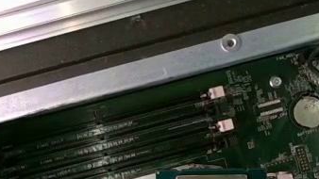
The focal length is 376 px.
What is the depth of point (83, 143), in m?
0.242
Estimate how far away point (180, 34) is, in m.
0.118
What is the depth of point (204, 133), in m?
0.238
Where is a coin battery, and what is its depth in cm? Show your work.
Position in the image: (308, 111)
Endpoints: (308, 95), (308, 128)
Apparent size = 128 - 95 = 33 px
Physical size ≈ 2.1 cm
Distance = focal length × physical size / apparent size = 376 × 2.1 / 33 = 23.9 cm
